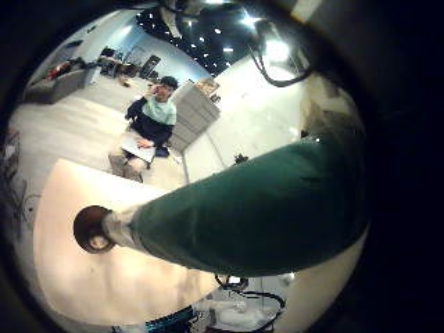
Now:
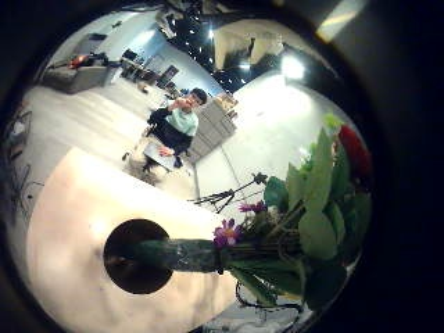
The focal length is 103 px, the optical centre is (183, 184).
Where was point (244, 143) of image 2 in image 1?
[229, 126]
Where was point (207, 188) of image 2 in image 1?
[195, 173]
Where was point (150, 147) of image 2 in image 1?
[128, 141]
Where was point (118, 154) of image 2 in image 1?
[104, 153]
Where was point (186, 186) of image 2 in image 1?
[175, 174]
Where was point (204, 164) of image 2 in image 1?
[191, 151]
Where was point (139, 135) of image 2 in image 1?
[123, 131]
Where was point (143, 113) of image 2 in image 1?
[126, 107]
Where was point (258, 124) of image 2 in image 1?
[242, 105]
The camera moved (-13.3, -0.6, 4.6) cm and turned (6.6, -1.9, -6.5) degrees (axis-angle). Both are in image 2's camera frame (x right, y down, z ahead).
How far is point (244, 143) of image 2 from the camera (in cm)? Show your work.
Match in image 1: (229, 126)
Lens distortion: too large to triangulate
Depth ≈ 163.2 cm
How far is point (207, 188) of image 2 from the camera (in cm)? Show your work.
Match in image 1: (195, 173)
Lens distortion: small
Without the rotation = (195, 173) rotated by (-6.6, 1.9, 6.5) degrees = (199, 186)
Parallax in x = 199 − 207 = -8 px, too small to triangulate
Depth ≈ 193.1 cm
